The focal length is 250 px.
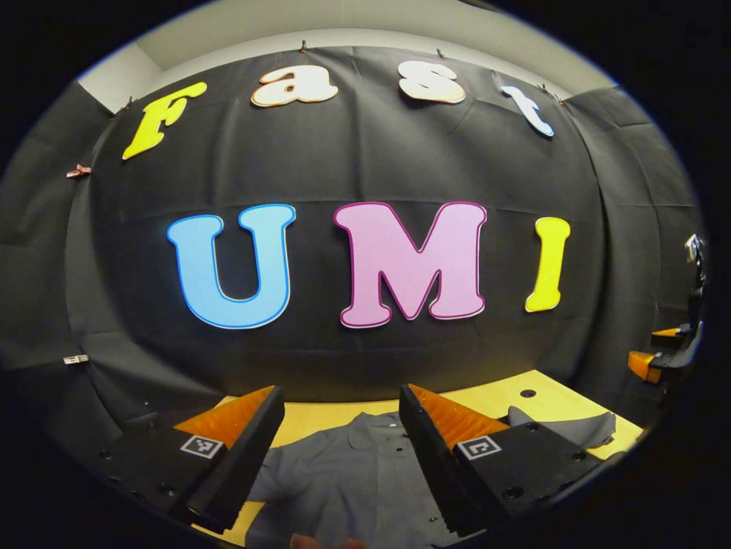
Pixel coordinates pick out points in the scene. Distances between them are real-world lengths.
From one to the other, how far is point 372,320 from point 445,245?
0.250 meters

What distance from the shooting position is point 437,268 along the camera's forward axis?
52.4cm

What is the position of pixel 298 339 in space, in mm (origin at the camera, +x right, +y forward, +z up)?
(-157, 540, -175)

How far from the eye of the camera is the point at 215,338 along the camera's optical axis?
0.514m

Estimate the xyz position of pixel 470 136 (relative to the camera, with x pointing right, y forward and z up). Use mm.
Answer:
(275, 482, 391)

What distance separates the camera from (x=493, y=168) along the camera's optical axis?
494 mm

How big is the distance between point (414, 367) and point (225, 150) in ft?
2.579

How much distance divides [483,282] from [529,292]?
0.168 m

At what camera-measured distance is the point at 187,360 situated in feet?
1.740

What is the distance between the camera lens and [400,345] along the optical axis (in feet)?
1.853

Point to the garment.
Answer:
(344,480)

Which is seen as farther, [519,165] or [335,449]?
[519,165]

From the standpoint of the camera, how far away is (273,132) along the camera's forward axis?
45.8cm

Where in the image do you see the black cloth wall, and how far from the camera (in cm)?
(344, 152), 48.1 cm

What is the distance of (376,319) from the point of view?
0.540m

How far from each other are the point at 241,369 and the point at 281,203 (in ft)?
1.653

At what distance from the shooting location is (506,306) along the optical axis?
21.89 inches
